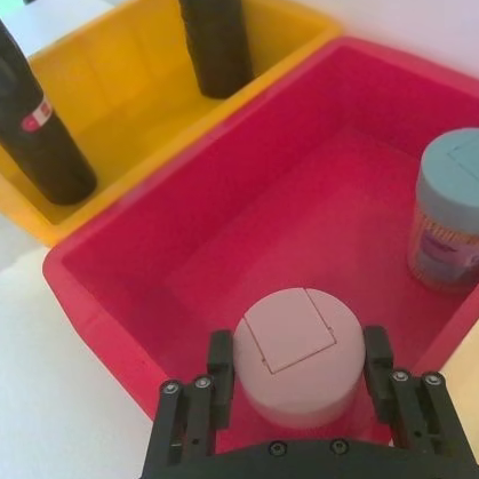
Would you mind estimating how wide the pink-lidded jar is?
0.043 meters

